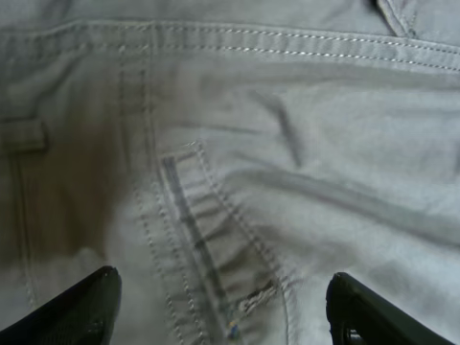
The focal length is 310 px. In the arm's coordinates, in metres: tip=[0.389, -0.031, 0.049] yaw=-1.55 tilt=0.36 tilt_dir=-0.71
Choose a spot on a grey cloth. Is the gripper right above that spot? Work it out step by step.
Grey cloth: at (237, 148)
Spot straight below the gripper: (198, 227)
Gap right in the picture ≈ 0.019 m
Gap up in the picture ≈ 0.035 m
Picture right, in the arm's axes = (cos(yaw), sin(yaw)) = (cos(-1.55), sin(-1.55)) = (0.021, -1.000)
Picture up, in the arm's axes = (-sin(yaw), cos(yaw)) = (1.000, 0.021)
Move = gap right * picture right + gap up * picture up = 0.019 * (0.021, -1.000) + 0.035 * (1.000, 0.021) = (0.035, -0.018) m
Goal = tip + move = (0.389, -0.031) + (0.035, -0.018) = (0.424, -0.049) m
Length of the move = sqrt(0.035^2 + (-0.018)^2) = 0.039 m
Lined up (within 0.02 m)? 0.039 >= 0.02, so no
